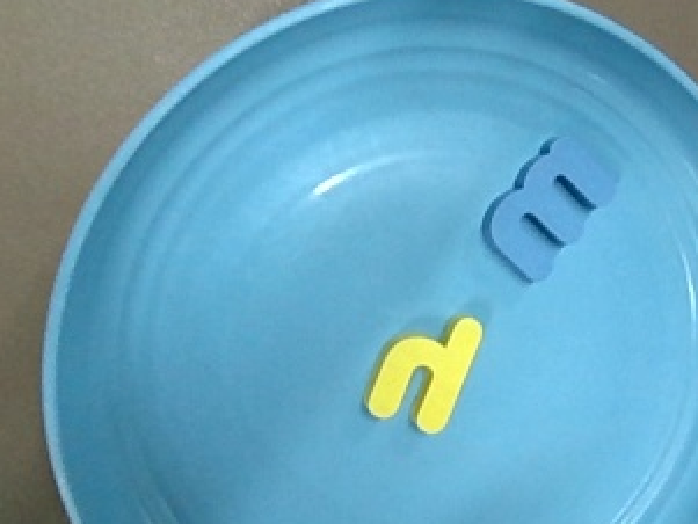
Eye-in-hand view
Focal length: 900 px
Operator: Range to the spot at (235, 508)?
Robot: About 0.24 metres
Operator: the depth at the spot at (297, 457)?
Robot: About 0.25 metres
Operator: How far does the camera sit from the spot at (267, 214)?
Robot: About 0.24 metres
